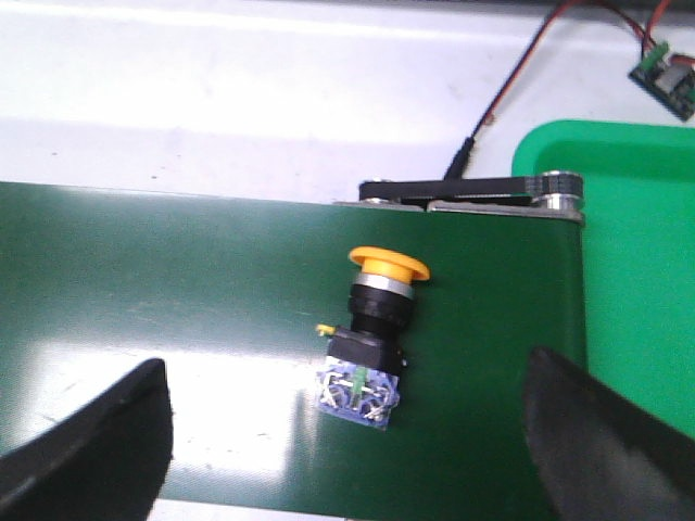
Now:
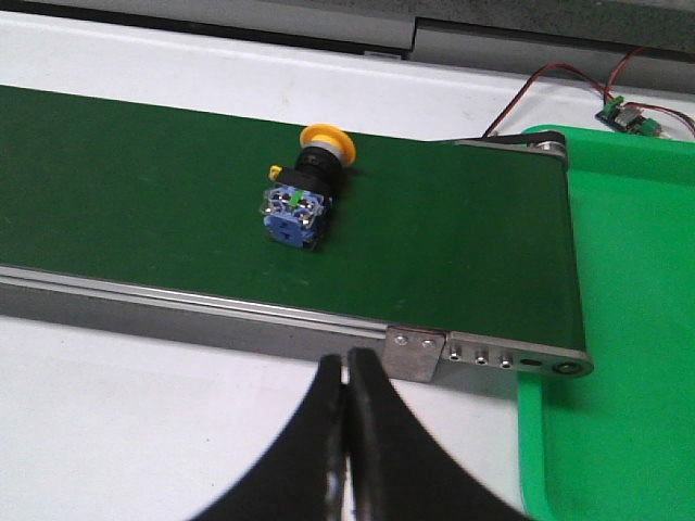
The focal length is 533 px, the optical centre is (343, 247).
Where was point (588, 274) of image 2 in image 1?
[606, 336]
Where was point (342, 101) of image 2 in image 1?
[286, 84]
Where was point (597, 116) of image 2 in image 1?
[632, 76]
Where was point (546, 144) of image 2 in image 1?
[558, 199]
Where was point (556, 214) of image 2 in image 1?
[568, 321]
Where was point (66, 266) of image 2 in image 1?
out of view
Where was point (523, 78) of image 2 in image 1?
[533, 16]
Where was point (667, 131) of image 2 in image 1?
out of view
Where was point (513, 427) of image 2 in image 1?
out of view
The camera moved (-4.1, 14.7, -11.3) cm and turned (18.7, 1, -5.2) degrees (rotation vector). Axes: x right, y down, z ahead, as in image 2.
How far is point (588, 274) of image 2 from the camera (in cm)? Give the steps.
Match in image 1: (606, 336)
Lens distortion: small
Without the rotation = (606, 336) rotated by (-18.7, -1, 5.2) degrees = (608, 558)
Shift in y = 558 - 274 = 284 px
Pixels from centre = 558 - 247 = 311 px
Depth = (focal length · move down - pixels from centre · move ahead) / shift = (533 · 14.7 - 311 · (-11.3)) / 284 = (7835.1 - (-3514.3)) / 284 = 11349.4 / 284 = 40.0 cm
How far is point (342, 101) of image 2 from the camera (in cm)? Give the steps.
Match in image 1: (286, 84)
Lens distortion: small
Without the rotation = (286, 84) rotated by (-18.7, -1, 5.2) degrees = (286, 258)
Shift in y = 258 - 101 = 157 px
Pixels from centre = 258 - 247 = 11 px
Depth = (focal length · move down - pixels from centre · move ahead) / shift = (533 · 14.7 - 11 · (-11.3)) / 157 = (7835.1 - (-124.3)) / 157 = 7959.4 / 157 = 50.7 cm
